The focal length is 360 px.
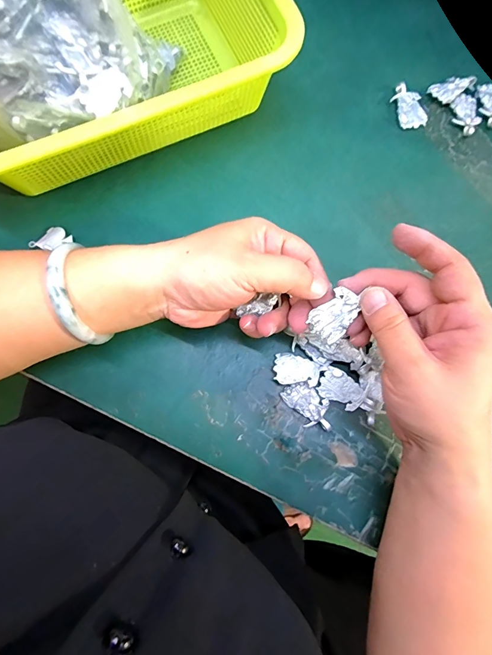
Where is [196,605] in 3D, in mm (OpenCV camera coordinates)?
(-22, 121, 158)

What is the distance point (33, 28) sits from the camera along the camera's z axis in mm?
229

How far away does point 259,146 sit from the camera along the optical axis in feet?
1.034

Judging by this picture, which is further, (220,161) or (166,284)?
(220,161)

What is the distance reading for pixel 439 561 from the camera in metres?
0.200

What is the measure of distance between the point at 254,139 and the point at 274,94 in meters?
0.053

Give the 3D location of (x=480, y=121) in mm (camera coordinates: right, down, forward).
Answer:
(207, -182, 321)

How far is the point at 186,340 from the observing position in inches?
11.06

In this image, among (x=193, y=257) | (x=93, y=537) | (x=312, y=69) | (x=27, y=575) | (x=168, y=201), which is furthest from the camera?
(x=312, y=69)

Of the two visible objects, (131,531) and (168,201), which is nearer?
(131,531)

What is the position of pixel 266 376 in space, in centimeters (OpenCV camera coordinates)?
(1.6, 3.7, 27.4)

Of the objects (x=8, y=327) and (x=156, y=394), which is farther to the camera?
(x=156, y=394)

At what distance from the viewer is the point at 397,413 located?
0.199 meters

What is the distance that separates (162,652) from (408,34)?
49.5cm

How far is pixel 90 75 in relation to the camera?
9.12 inches

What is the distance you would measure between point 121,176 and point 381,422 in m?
0.290

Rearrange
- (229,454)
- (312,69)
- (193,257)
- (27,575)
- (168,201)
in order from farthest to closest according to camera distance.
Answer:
(312,69)
(168,201)
(229,454)
(193,257)
(27,575)

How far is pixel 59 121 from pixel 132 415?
0.683 feet

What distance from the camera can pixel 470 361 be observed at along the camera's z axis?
0.605 ft

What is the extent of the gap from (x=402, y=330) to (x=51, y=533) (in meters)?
0.196

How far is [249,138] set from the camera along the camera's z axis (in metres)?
0.316

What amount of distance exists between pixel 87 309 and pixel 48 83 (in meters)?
0.150

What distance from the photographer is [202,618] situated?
0.155 m
